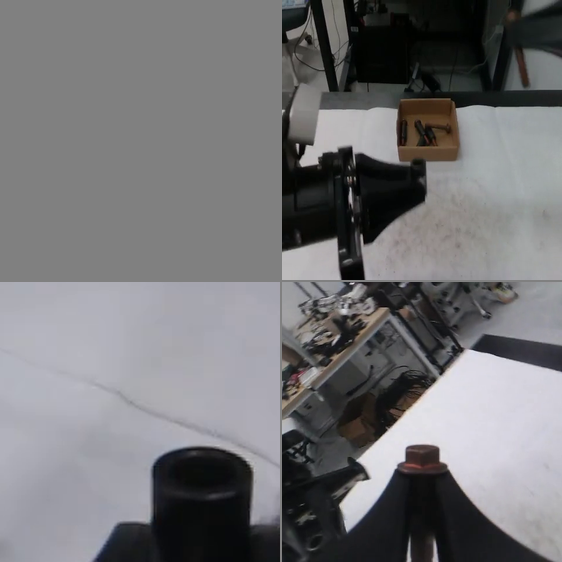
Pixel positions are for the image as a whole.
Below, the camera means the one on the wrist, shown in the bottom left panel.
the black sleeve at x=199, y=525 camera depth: 10.5 centimetres
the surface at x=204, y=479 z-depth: 11.4 centimetres
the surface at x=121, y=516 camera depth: 62.0 centimetres
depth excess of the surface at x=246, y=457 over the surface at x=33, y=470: 11.5 centimetres
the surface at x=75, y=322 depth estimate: 76.3 centimetres
